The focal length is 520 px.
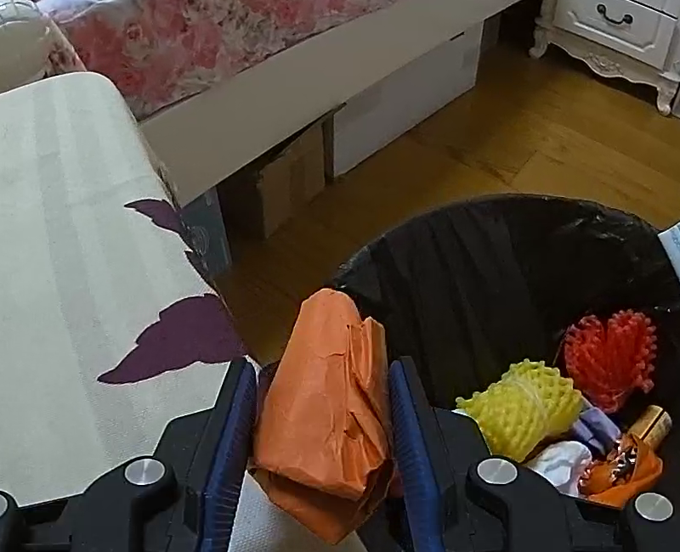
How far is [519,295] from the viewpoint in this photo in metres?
0.32

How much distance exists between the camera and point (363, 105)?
3.623 ft

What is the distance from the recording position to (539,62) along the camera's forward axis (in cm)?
163.4

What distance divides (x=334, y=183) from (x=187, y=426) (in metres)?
1.12

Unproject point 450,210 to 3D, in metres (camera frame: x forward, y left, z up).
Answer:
(0.298, -0.064, 0.038)

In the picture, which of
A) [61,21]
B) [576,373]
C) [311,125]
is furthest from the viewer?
[311,125]

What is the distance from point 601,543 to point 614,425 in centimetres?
26.6

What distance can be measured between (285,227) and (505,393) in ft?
2.82

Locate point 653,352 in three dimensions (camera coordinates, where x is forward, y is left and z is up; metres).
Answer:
(0.288, -0.198, -0.051)

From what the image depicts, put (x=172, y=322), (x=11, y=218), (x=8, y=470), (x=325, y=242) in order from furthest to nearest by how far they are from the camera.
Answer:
(x=325, y=242) → (x=11, y=218) → (x=172, y=322) → (x=8, y=470)

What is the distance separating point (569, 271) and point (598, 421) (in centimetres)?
9.8

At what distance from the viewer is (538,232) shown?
312 millimetres

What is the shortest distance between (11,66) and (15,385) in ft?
1.35

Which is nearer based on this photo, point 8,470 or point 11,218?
point 8,470

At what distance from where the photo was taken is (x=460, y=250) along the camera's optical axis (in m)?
0.30

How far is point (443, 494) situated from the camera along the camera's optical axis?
0.08 metres

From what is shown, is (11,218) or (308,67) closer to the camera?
(11,218)

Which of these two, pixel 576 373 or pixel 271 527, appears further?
pixel 576 373

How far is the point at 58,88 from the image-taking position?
26.4cm

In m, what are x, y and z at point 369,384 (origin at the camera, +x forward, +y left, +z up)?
(0.111, -0.006, -0.023)

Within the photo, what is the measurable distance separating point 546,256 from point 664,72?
5.083ft

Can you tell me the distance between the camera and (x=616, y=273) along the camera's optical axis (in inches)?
11.99

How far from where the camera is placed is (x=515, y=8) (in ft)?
5.49
